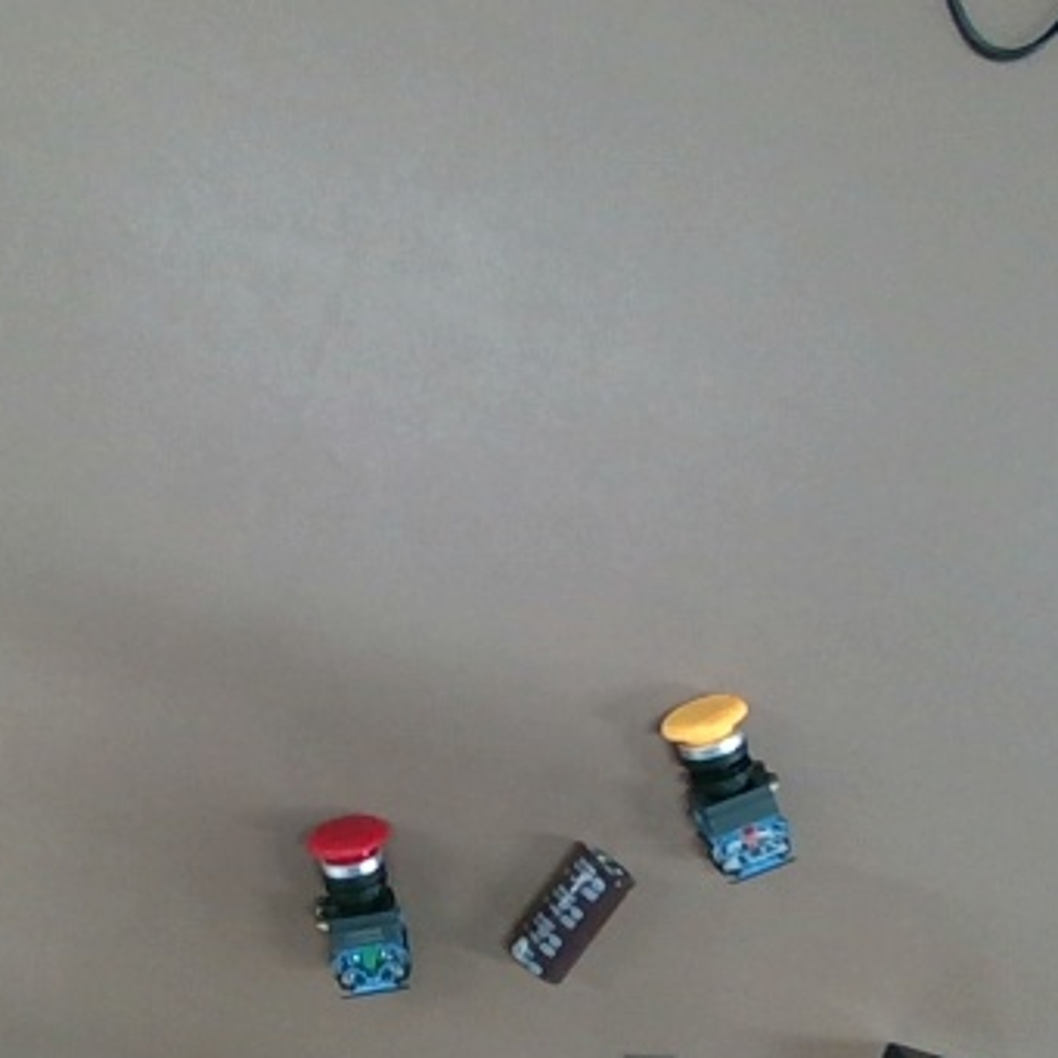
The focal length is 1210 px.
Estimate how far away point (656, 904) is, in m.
0.57
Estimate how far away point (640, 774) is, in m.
0.56
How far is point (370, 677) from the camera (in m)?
0.56
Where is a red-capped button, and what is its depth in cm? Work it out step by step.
Pixel: (355, 839)
Opposite edges: (308, 839), (386, 839)
Size in the image = 386 - 308 = 78 px
True size ≈ 3.6 cm
Distance = focal length · true size / size in the image = 1210 · 3.6 / 78 = 55.8 cm
